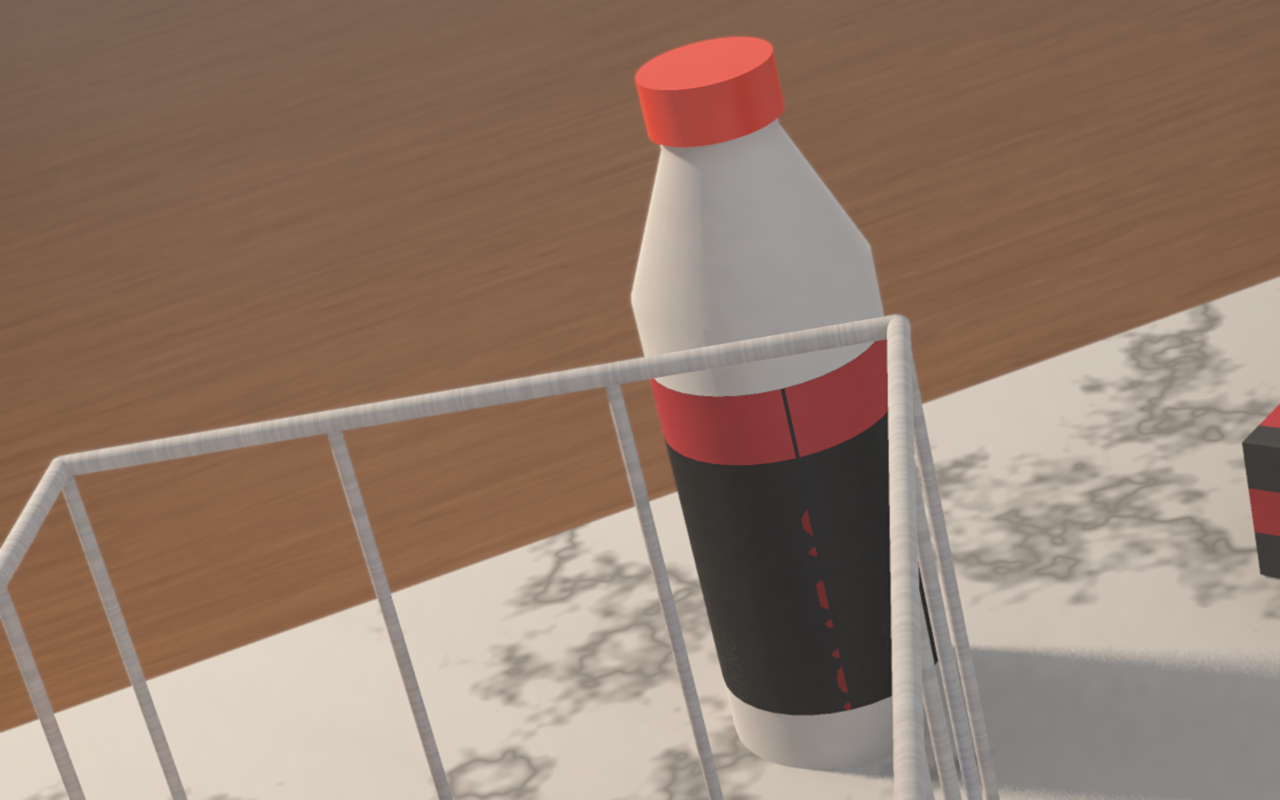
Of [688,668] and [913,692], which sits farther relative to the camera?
[688,668]

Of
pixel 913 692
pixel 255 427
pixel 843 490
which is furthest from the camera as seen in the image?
pixel 843 490

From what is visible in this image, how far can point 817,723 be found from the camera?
23.90 inches

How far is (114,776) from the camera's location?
68.1 centimetres

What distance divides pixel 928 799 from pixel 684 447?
0.193 metres

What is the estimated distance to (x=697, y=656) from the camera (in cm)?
67.0

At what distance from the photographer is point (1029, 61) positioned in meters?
2.921

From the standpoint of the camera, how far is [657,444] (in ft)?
7.464

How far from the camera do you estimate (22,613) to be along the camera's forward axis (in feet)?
7.397

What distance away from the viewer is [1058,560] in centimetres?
67.3

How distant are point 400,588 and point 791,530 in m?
1.581

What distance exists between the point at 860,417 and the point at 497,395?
0.088 metres

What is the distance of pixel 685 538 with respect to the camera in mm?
727

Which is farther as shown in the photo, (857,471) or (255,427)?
(857,471)

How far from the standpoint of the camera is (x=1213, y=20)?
2.908 metres

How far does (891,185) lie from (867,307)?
2.127m

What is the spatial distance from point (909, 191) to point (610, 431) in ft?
1.673

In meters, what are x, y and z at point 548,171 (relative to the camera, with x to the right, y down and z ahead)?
(-0.101, -0.253, 2.946)

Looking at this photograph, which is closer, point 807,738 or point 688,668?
point 688,668

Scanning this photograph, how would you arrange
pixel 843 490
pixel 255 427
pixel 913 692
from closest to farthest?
pixel 913 692 → pixel 255 427 → pixel 843 490

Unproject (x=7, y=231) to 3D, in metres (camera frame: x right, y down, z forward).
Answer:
(-0.756, -0.201, 3.177)

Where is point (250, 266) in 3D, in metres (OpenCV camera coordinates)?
(-0.423, -0.145, 2.886)

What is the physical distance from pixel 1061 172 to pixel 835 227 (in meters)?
2.086
